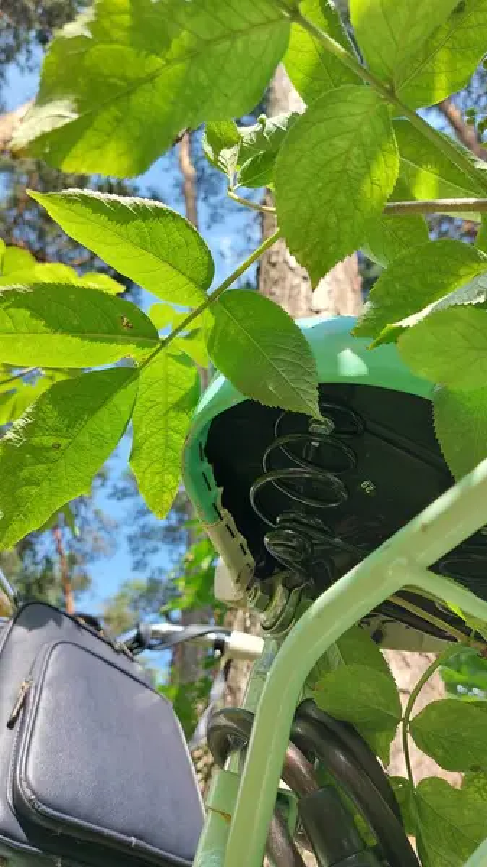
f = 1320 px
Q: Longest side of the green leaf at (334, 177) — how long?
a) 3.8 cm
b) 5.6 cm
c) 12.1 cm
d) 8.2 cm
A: d
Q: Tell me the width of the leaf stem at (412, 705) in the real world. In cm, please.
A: 0.4 cm.
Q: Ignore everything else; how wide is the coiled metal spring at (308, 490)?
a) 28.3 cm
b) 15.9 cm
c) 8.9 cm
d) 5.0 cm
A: d
